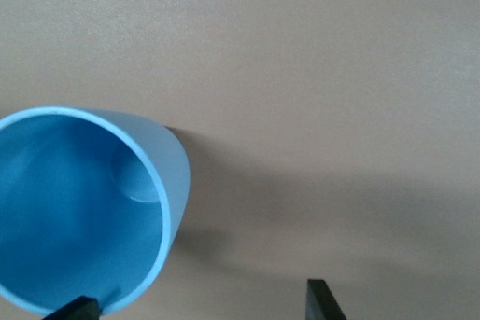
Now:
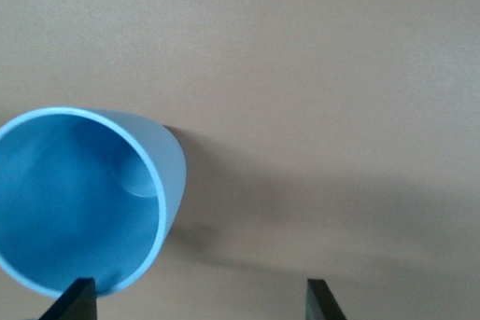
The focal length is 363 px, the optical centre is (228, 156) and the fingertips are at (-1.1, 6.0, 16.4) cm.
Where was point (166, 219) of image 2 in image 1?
[170, 228]
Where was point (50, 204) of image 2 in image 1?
[43, 212]
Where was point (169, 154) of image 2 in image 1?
[172, 157]
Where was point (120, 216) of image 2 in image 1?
[118, 222]
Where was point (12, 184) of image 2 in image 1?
[0, 190]
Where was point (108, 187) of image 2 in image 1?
[108, 192]
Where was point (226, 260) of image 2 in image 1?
[230, 266]
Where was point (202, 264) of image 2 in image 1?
[205, 271]
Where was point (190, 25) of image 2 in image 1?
[189, 9]
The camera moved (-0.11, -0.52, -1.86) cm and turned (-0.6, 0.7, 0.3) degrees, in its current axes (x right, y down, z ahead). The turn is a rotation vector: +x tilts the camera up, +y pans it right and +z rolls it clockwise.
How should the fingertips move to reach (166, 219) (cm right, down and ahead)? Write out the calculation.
In image 1: (170, 228)
Lens distortion: small
With the camera's turn undone = (170, 228) rotated by (0.6, -0.7, -0.3) degrees = (166, 225)
Disparity in y = 225 - 219 = 6 px, too small to triangulate
Depth by eye ~ 14.4 cm
Right of the camera = (x - centre x) * depth / focal length = (166 - 228) * 14.4 / 363 = -2.5 cm
Down from the camera = (y - centre y) * depth / focal length = (219 - 156) * 14.4 / 363 = 2.5 cm
From the fingertips = (right, down, depth) - fingertips = (-2.5, 2.5, 14.4) - (-1.1, 6.0, 16.4) = (-1.4, -3.5, -2.0) cm
If I closed now, would that point be between the fingertips? no
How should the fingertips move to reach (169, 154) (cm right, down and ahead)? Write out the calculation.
In image 1: (172, 157)
Lens distortion: small
With the camera's turn undone = (172, 157) rotated by (0.6, -0.7, -0.3) degrees = (167, 154)
Disparity in x = 167 - 169 = -2 px, too small to triangulate
Depth by eye ~ 18.7 cm
Right of the camera = (x - centre x) * depth / focal length = (169 - 228) * 18.7 / 363 = -3.0 cm
Down from the camera = (y - centre y) * depth / focal length = (154 - 156) * 18.7 / 363 = -0.1 cm
From the fingertips = (right, down, depth) - fingertips = (-3.0, -0.1, 18.7) - (-1.1, 6.0, 16.4) = (-1.9, -6.1, 2.3) cm
If I closed now, would that point be between the fingertips? no
